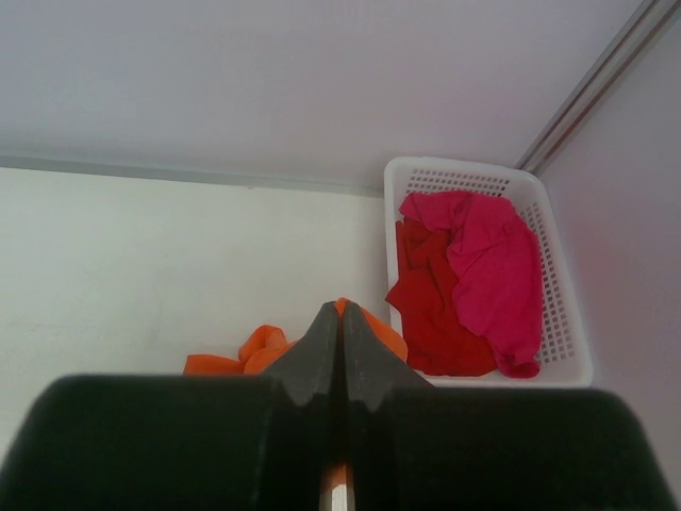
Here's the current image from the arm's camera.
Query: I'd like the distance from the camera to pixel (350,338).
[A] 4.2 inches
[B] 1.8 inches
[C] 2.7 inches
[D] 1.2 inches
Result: [A] 4.2 inches
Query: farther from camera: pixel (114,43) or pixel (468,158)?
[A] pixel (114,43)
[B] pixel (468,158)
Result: [B] pixel (468,158)
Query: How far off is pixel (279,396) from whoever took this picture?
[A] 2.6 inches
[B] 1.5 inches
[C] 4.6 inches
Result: [B] 1.5 inches
